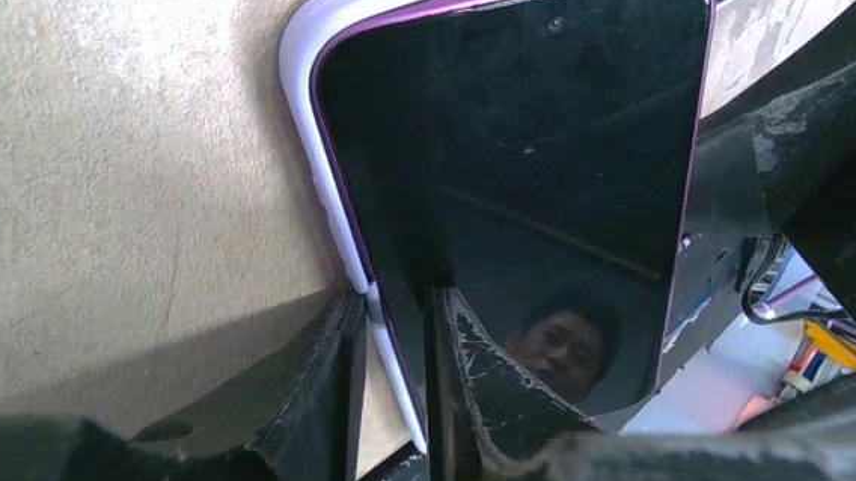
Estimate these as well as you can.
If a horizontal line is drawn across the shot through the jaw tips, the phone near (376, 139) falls above it.
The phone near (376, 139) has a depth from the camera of 5 inches.
